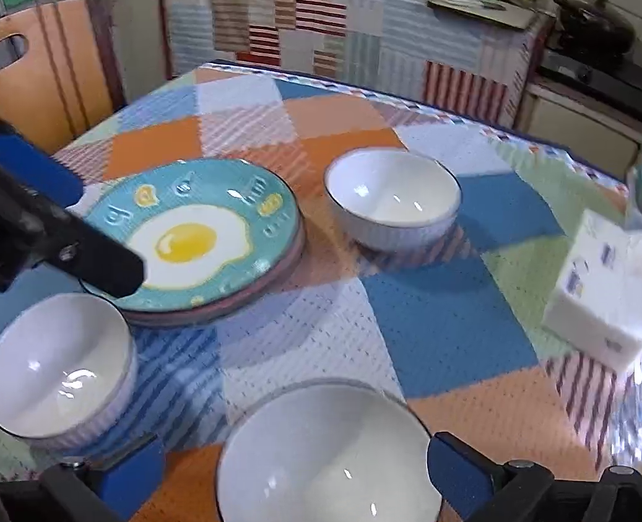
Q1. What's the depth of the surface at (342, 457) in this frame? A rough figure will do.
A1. That's 10in.

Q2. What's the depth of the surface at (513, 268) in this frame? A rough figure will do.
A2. That's 16in.

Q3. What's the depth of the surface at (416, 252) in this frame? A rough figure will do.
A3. That's 17in.

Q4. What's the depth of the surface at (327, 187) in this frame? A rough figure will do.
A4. That's 15in.

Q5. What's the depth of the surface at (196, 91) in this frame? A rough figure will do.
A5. That's 27in.

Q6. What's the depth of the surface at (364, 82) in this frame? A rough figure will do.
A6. That's 56in.

